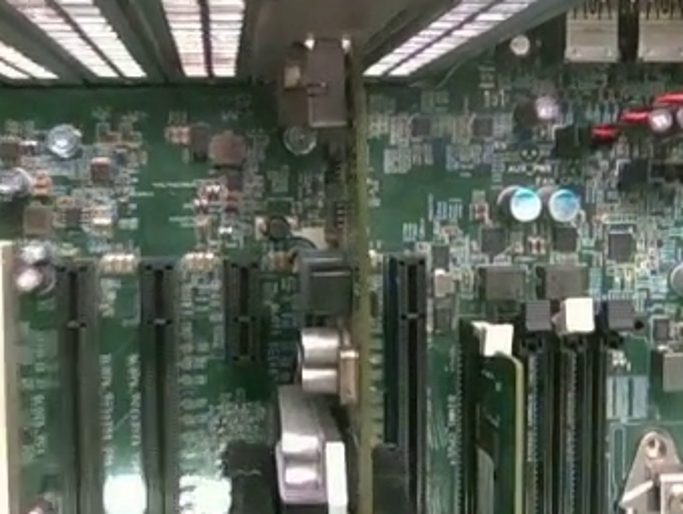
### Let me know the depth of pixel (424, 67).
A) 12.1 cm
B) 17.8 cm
B

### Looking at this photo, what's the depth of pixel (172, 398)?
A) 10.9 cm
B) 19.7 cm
B

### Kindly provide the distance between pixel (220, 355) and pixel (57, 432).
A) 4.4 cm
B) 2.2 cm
A

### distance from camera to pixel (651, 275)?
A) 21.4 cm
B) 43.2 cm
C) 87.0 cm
A

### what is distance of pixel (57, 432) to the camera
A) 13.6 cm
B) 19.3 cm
B

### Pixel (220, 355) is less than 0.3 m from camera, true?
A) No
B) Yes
B

